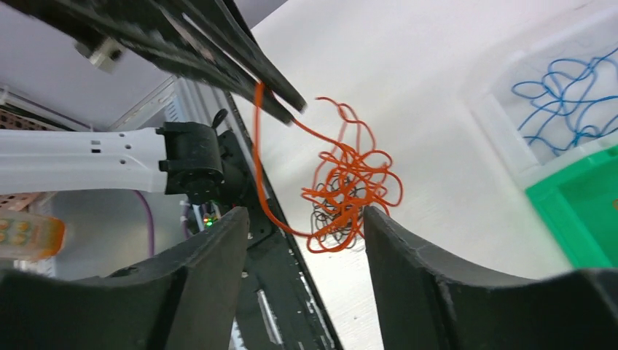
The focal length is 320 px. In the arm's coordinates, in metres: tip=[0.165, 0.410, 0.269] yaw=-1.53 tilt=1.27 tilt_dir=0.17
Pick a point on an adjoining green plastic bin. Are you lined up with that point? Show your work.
Adjoining green plastic bin: pixel (573, 197)
Going straight down, the gripper lands at: (391, 259)
Gap right in the image ≈ 0.187 m
Gap up in the image ≈ 0.052 m
Image right, in the arm's axes = (cos(yaw), sin(yaw)) = (cos(-1.53), sin(-1.53)) = (0.041, -0.999)
Image up, in the arm's axes = (-sin(yaw), cos(yaw)) = (0.999, 0.041)
Move = gap right × image right + gap up × image up = 0.187 × (0.041, -0.999) + 0.052 × (0.999, 0.041) = (0.060, -0.185) m
New position = tip + move = (0.165, 0.410) + (0.060, -0.185) = (0.225, 0.225) m
Length of the move = √(0.060² + (-0.185)²) = 0.194 m
Lined up (within 0.02 m)? 0.194 ≥ 0.02, so no
